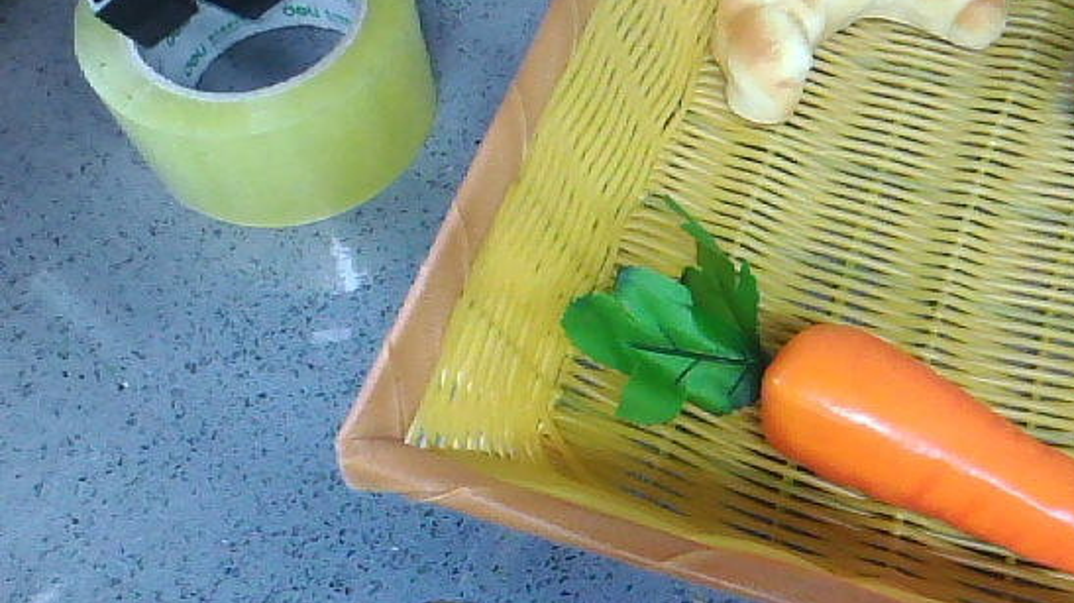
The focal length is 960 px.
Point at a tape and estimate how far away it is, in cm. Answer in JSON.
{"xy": [295, 150], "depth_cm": 31.8}
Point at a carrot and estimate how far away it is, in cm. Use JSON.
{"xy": [853, 409], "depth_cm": 26.4}
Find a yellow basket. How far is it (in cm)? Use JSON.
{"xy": [931, 203], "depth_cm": 33.5}
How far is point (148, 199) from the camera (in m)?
0.35
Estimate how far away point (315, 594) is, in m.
0.29
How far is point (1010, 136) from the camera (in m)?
0.35
